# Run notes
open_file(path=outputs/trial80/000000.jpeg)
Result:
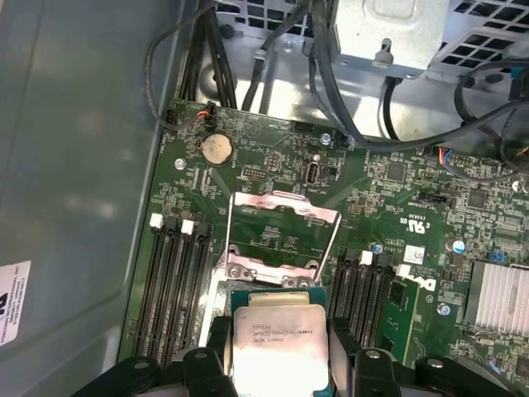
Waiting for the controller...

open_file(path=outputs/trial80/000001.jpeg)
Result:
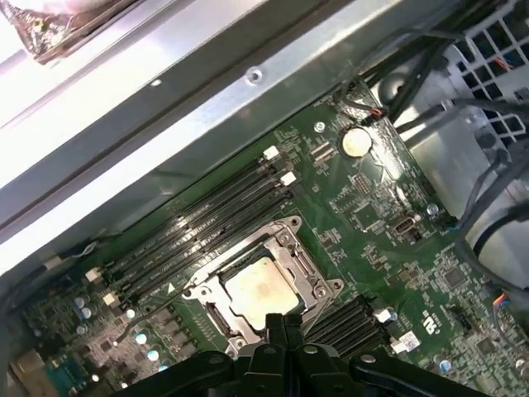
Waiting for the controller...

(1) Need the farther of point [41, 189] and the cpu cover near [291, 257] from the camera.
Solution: the cpu cover near [291, 257]
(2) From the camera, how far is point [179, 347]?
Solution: approximately 24cm
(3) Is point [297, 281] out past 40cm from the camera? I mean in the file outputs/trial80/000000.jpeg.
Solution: nope
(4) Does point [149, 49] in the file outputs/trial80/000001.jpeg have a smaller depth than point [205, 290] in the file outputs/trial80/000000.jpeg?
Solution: nope
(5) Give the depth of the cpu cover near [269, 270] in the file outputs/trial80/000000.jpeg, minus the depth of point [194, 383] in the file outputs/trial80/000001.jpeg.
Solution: 12cm
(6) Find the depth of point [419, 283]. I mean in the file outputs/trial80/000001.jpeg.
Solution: approximately 24cm
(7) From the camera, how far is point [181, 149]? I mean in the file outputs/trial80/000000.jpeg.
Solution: approximately 23cm
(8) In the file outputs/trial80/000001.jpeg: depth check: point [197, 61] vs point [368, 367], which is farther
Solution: point [368, 367]
